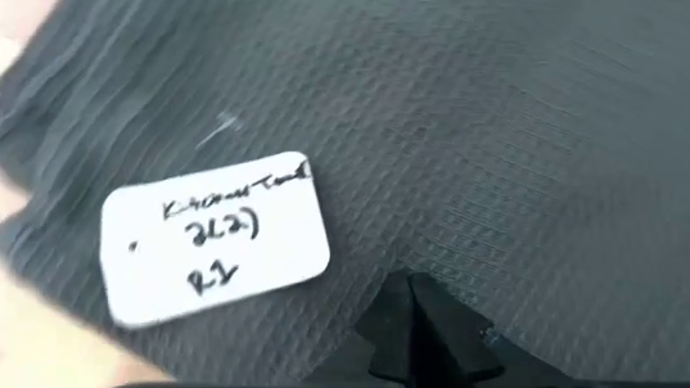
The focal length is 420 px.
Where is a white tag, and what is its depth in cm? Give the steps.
Pixel: (215, 238)
Opposite edges: (101, 263), (320, 215)
Apparent span = sqrt((320 - 101)**2 + (263 - 215)**2) = 224 px
Physical span ~ 5.4 cm
Distance = focal length * physical span / apparent span = 420 * 5.4 / 224 = 10.1 cm
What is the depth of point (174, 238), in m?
0.100
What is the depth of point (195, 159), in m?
0.106
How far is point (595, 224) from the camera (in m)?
0.105
